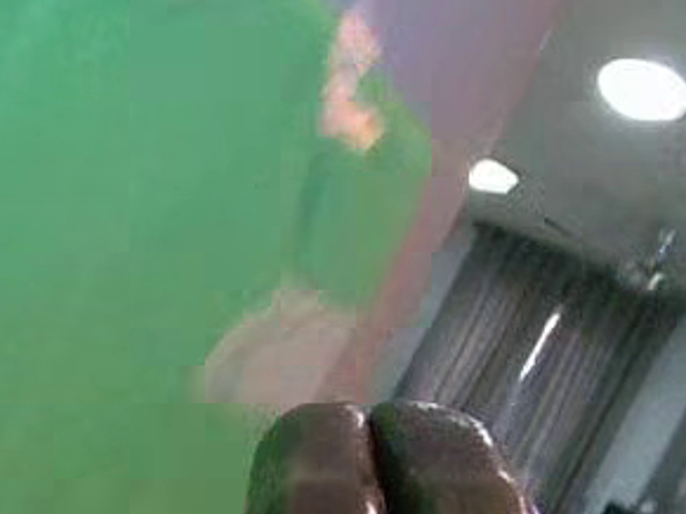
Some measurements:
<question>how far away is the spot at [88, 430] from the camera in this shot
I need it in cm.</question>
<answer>Roughly 28.5 cm</answer>
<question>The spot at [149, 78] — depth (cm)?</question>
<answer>Roughly 25.9 cm</answer>
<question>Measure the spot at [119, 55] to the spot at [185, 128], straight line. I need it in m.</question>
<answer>Roughly 0.038 m</answer>
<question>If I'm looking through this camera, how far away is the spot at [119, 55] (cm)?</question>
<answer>Roughly 24.6 cm</answer>
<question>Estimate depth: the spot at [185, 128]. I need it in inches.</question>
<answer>Roughly 11.0 in</answer>
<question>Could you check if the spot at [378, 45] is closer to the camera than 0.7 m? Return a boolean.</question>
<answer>True</answer>
